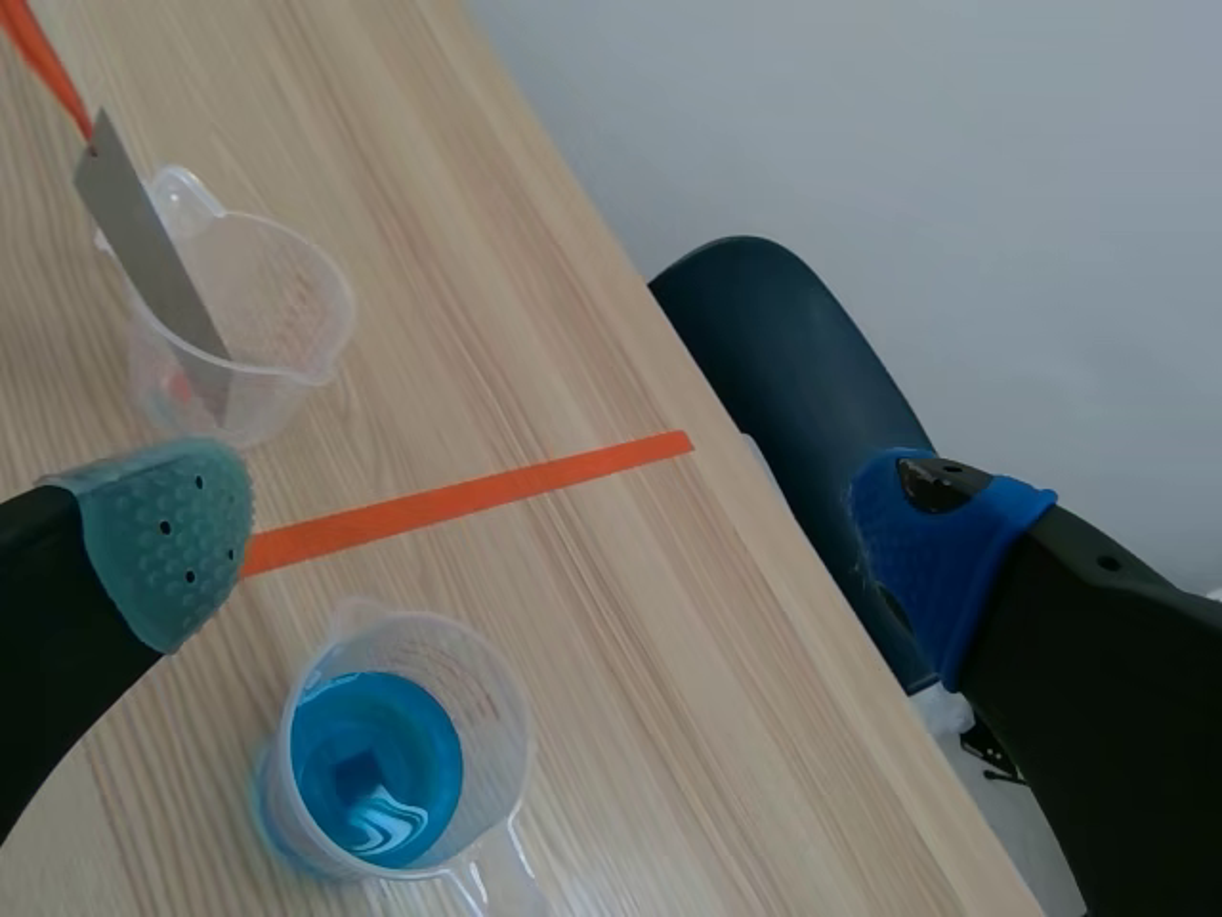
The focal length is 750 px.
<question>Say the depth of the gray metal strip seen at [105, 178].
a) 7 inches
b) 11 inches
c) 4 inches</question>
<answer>b)</answer>
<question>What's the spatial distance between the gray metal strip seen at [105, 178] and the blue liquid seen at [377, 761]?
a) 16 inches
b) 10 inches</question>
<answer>b)</answer>
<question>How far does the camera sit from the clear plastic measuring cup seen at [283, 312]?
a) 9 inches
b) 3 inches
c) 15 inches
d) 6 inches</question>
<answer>c)</answer>
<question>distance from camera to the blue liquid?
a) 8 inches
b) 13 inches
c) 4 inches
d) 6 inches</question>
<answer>b)</answer>
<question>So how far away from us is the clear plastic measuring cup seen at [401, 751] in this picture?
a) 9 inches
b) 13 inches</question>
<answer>b)</answer>
